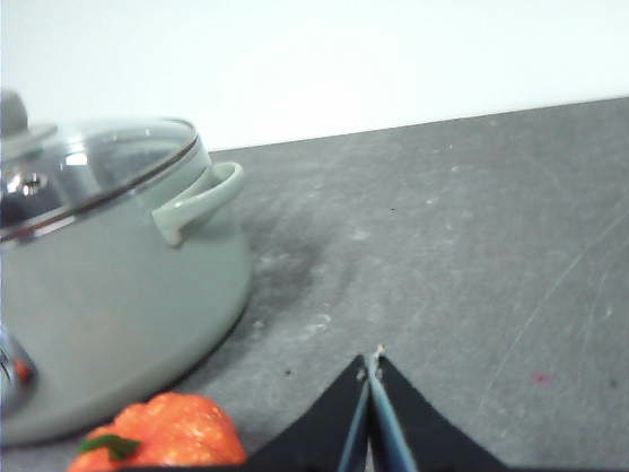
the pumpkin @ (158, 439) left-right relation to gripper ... left
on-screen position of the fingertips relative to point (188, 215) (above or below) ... below
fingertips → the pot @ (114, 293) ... 20.9 centimeters
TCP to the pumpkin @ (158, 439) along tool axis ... 7.5 centimeters
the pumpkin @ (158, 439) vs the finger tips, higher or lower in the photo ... lower
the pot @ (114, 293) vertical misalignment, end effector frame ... 4.4 centimeters down
